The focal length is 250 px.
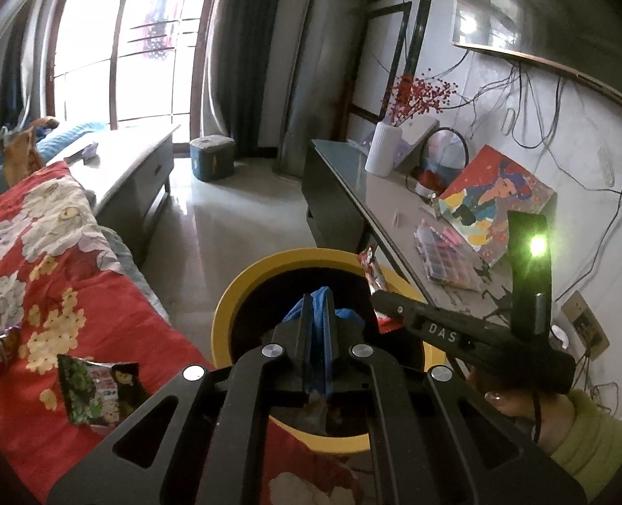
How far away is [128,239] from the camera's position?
2.344 ft

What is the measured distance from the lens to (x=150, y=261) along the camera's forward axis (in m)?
0.919

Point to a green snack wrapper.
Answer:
(96,395)

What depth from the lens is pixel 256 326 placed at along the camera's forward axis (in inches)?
12.93

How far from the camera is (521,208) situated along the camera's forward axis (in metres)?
0.486

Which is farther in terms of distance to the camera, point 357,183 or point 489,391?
point 357,183

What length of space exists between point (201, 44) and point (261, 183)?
1.273 metres

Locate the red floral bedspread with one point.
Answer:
(51, 391)

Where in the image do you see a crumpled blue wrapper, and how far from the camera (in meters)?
(319, 310), 0.109 meters

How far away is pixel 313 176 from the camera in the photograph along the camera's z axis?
42.09 inches

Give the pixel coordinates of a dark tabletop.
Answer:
(357, 187)

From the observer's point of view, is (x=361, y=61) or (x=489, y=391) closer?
(x=489, y=391)

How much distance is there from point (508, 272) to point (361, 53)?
1585 mm

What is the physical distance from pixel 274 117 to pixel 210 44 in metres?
0.766

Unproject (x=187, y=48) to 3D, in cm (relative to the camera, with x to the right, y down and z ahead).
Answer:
(-99.1, -158.9, 129.5)

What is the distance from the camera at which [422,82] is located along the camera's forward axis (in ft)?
2.094

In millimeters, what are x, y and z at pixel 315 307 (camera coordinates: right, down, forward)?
(2, 25, 112)

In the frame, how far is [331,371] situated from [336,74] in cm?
169.2

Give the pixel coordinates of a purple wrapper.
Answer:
[3, 350]

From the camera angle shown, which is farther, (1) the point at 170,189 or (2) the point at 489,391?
(1) the point at 170,189

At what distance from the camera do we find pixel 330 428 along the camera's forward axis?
1.102ft

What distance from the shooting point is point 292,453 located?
0.121 m
